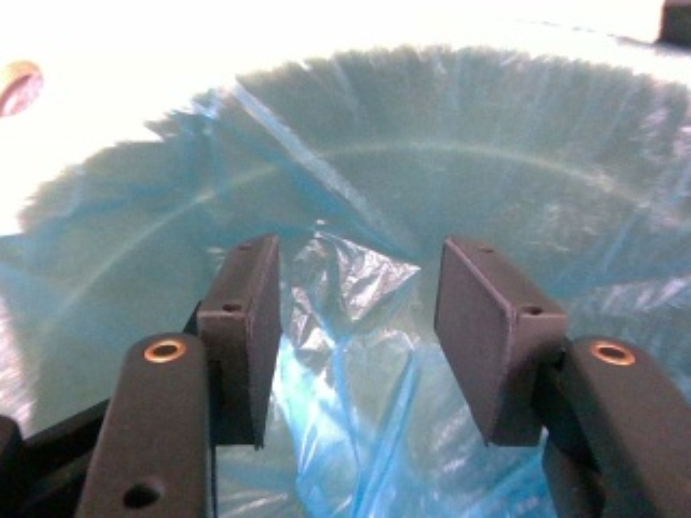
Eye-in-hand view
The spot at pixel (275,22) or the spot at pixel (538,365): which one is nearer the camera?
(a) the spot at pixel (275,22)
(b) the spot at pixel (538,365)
(b)
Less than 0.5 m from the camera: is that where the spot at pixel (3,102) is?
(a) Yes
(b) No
(a)
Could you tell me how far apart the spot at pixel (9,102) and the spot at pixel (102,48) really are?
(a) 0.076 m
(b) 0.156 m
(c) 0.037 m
(a)
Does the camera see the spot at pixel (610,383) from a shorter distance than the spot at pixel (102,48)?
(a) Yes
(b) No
(a)
